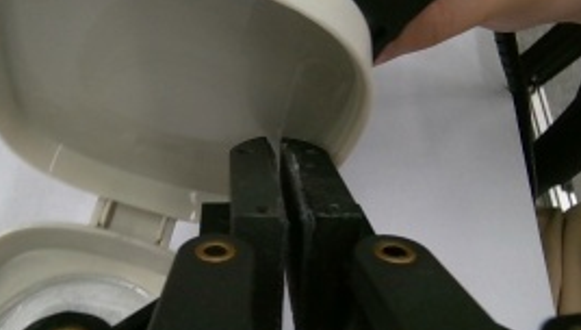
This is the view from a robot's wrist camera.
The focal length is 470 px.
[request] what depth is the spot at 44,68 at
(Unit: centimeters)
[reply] Roughly 10 centimeters.
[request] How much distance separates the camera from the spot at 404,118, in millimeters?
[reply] 312 millimeters, roughly.
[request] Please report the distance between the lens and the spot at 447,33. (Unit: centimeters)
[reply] It's 16 centimeters away.
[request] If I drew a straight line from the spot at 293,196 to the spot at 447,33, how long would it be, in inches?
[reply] ~4 inches
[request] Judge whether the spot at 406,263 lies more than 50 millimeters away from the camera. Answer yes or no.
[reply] Yes.
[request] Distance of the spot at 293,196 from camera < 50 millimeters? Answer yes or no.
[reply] No.
